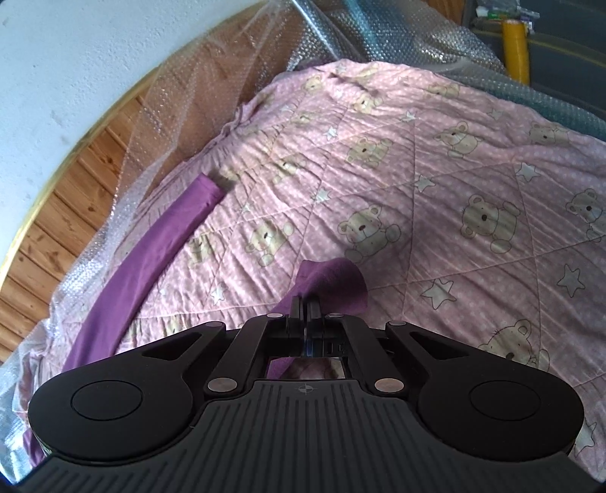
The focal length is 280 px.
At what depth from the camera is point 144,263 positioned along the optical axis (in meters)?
0.409

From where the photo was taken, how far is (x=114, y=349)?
1.134 feet

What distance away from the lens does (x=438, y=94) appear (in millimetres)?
343

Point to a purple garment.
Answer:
(333, 280)

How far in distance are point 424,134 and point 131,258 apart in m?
0.507

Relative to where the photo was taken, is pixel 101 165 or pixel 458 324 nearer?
pixel 458 324

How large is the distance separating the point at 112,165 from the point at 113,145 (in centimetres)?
4.4

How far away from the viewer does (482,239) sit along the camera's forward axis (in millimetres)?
213

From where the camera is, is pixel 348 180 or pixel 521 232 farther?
pixel 348 180

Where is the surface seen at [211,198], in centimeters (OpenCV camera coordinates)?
(-14.9, -7.0, 41.3)

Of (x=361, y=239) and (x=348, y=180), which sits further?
(x=348, y=180)

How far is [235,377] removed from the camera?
60mm

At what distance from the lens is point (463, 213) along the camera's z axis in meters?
0.235

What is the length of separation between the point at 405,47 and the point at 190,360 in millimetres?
762

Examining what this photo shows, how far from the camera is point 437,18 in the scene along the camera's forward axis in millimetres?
461

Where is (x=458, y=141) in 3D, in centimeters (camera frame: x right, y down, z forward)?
(17.7, -12.2, 28.3)

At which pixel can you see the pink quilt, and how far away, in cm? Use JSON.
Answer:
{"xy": [435, 160], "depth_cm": 28.6}

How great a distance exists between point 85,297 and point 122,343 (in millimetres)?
230

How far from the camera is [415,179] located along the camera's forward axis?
0.933 ft
